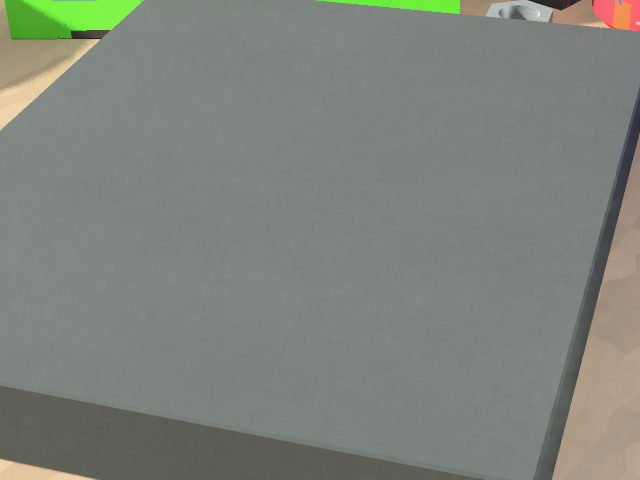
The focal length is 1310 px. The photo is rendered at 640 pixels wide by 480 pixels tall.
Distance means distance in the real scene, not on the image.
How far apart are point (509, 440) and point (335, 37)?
0.23m

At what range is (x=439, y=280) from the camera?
0.36 meters

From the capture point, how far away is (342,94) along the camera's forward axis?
0.45 metres

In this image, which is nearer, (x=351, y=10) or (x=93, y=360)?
(x=93, y=360)

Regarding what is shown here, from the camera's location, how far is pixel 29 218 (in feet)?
1.28

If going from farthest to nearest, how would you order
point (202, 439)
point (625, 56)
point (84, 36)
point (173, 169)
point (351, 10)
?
point (84, 36), point (351, 10), point (625, 56), point (173, 169), point (202, 439)

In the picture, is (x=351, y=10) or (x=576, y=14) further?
(x=576, y=14)

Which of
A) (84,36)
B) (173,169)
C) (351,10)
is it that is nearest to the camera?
(173,169)

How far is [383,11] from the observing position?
512 millimetres

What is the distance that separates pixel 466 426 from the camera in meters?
0.30

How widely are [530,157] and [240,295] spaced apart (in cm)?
11.2

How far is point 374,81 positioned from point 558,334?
0.508ft

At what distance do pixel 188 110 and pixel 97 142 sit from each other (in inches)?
1.38

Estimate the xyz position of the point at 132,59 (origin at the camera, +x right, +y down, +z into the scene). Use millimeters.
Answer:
(-69, -66, 482)

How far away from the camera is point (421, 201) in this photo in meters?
0.39

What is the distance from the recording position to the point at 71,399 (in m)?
0.32

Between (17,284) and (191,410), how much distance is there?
0.08m

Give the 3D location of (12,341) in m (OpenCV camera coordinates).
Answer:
(-0.079, 0.026, 0.339)

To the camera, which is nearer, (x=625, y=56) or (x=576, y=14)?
(x=625, y=56)

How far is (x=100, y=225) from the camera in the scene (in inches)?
15.16

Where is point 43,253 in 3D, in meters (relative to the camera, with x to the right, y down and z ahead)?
(-0.079, 0.004, 0.373)

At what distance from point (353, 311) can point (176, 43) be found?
0.608 ft

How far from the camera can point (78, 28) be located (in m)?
0.56
